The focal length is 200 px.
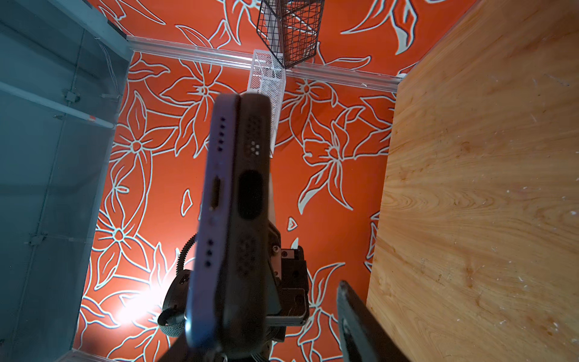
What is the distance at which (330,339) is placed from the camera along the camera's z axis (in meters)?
0.640

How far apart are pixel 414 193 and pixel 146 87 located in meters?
0.898

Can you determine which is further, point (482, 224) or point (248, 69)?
point (248, 69)

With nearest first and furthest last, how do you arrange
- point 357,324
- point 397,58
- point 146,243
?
1. point 357,324
2. point 397,58
3. point 146,243

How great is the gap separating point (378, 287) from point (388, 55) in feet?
1.944

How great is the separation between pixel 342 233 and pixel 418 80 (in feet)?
1.486

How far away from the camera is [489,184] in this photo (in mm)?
276

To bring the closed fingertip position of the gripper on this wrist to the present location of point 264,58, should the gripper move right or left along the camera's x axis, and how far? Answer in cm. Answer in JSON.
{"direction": "left", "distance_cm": 5.3}

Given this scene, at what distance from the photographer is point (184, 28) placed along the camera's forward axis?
2.020 ft

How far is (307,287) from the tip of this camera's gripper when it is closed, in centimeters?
9.8

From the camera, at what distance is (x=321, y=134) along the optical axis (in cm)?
68.6

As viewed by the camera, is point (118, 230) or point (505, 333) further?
point (118, 230)

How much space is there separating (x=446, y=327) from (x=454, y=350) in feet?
0.084

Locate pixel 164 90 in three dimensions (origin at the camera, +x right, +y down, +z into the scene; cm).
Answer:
(-42.3, -28.3, 72.6)

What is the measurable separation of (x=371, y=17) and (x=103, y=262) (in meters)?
1.060

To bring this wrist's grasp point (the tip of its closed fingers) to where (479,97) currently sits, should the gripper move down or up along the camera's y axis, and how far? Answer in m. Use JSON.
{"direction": "up", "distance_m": 0.165}

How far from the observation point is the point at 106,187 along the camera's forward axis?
2.352 ft

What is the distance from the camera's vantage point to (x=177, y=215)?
2.283ft

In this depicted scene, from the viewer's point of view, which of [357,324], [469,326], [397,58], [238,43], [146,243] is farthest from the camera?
[146,243]

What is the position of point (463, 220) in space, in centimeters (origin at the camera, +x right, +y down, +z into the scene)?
(27.6, 6.5, 30.9)

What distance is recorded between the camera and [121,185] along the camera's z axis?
714 millimetres

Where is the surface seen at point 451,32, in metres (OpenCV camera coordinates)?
(0.344, -0.272, 0.413)

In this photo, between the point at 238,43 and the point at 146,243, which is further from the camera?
the point at 146,243

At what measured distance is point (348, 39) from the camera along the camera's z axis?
54.0 centimetres

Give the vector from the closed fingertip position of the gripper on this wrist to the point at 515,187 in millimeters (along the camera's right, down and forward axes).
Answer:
(280, -36, 149)

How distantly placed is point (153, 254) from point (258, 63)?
68.1cm

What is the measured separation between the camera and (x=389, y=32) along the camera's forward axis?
0.494 m
